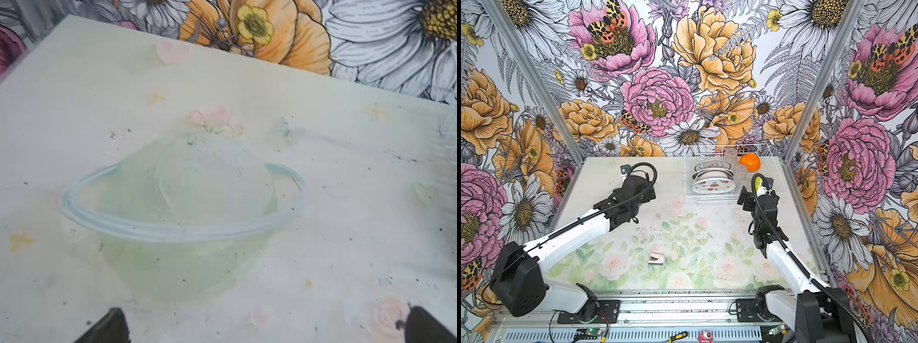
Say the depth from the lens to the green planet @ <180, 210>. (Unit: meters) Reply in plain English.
From the lens, the green planet @ <180, 210> is about 0.331 meters away.

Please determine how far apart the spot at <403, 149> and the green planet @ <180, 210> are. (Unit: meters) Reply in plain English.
The direct distance between the spot at <403, 149> and the green planet @ <180, 210> works out to 0.311 meters.

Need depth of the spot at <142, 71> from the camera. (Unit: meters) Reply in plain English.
The camera sees the spot at <142, 71> at a depth of 0.447 meters.

